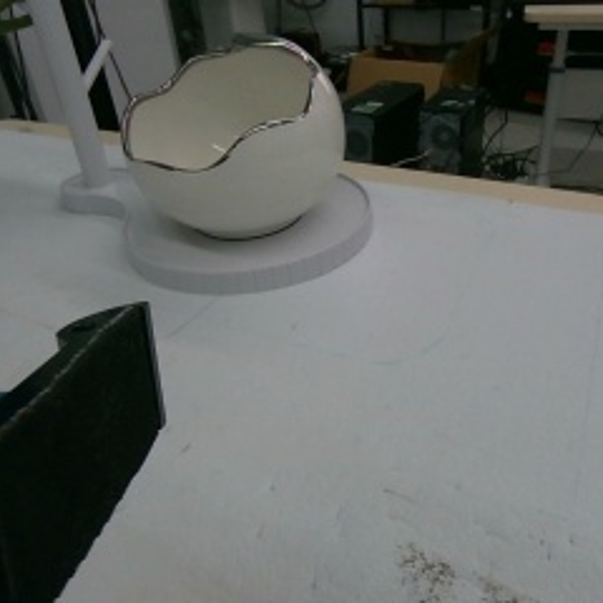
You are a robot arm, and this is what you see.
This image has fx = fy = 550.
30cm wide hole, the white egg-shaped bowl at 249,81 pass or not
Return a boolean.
True
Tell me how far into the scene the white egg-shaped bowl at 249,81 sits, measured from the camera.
14.3in
